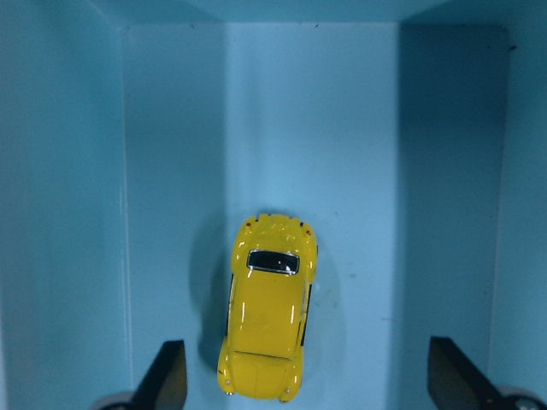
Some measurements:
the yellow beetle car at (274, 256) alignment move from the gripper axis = 13 millimeters left, 28 millimeters up
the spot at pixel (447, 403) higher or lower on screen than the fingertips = lower
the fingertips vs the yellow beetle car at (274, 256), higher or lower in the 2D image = lower
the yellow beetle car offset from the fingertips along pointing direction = 46 millimeters
